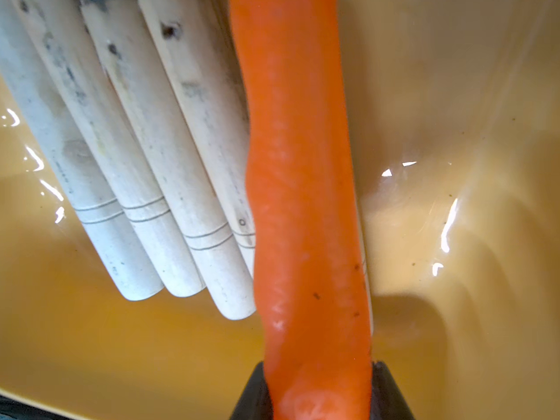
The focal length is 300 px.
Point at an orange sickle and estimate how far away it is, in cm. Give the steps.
Position in the image: (299, 175)
Opposite edges: (253, 214), (356, 203)
Size in pixels = √((356 - 253)² + (214 - 203)²) = 104 px
Real size ≈ 2.6 cm
Depth = focal length × real size / size in pixels = 300 × 2.6 / 104 = 7.5 cm
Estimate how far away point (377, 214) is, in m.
0.131
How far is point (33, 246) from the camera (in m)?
0.157
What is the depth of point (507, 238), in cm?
11.0
